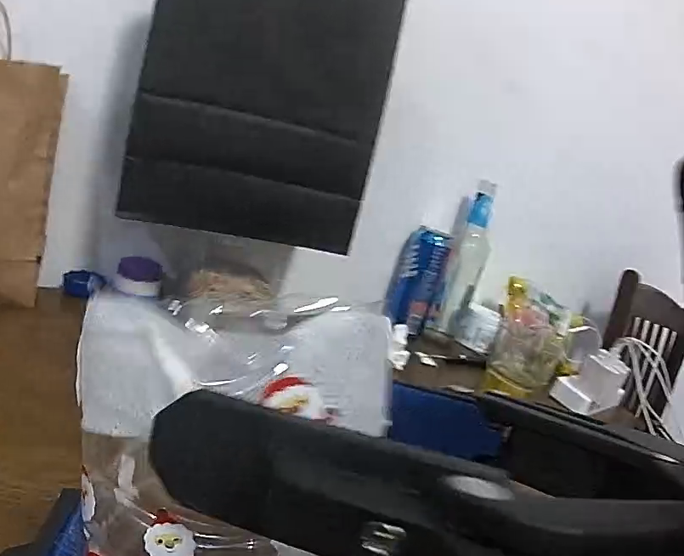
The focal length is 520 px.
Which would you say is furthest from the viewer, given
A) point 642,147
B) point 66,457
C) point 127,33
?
point 642,147

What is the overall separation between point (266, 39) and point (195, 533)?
0.485 m

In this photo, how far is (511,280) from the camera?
864 mm

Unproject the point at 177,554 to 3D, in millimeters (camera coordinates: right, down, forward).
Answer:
(-26, 45, 74)

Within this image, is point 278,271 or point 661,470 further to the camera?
point 278,271

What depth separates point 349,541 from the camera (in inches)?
2.39

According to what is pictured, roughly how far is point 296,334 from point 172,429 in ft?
0.094

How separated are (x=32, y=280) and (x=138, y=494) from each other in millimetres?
499

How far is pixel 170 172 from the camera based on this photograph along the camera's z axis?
47.5 centimetres

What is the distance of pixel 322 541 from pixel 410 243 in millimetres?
726

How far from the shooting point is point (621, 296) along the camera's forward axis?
3.198 ft

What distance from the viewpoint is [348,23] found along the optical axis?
1.626 ft

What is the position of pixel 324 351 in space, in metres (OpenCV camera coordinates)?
(-0.003, 0.013, 0.094)

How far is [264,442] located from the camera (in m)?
0.070

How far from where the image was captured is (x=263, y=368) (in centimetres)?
9.0

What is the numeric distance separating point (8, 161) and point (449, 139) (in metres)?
0.581

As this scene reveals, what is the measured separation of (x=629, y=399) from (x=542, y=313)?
26.1 cm

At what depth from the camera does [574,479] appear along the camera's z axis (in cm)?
11.6

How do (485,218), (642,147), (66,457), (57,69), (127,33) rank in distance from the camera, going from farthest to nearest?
(642,147) → (485,218) → (127,33) → (57,69) → (66,457)

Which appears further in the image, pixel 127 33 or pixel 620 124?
pixel 620 124

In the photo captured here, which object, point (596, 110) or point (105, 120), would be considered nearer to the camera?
point (105, 120)

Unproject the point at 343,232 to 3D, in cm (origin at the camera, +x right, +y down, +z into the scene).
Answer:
(0.3, -4.9, 56.1)

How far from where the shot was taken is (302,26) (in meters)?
0.481
